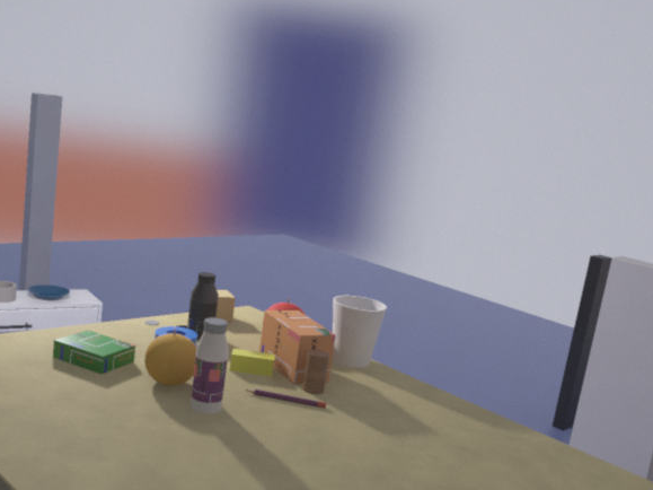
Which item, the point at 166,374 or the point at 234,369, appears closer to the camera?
the point at 166,374

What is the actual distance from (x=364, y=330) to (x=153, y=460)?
491mm

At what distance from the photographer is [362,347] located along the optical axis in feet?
4.229

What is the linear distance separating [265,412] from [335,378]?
20.0 centimetres

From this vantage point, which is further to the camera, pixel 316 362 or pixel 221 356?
pixel 316 362

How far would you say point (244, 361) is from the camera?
1.191m

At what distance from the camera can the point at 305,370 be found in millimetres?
1160

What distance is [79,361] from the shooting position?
1113mm

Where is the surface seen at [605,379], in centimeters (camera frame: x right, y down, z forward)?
(90.1, 43.9, 257.6)

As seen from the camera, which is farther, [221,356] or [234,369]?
[234,369]

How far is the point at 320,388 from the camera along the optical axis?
1154mm

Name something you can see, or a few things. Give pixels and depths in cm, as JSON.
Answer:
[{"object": "cup", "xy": [355, 329], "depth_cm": 127.7}, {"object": "bottle", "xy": [210, 367], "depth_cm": 101.2}, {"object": "box", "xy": [293, 342], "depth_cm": 117.9}, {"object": "block", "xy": [252, 362], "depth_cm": 119.1}]

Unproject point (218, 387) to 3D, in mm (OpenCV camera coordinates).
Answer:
(-143, 189, 1023)

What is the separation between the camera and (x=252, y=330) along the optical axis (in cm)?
141.5

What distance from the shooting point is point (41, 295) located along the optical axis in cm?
259.1

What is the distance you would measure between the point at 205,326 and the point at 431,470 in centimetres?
33.7

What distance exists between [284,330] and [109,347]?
10.43 inches

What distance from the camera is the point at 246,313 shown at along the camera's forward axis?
1517 mm
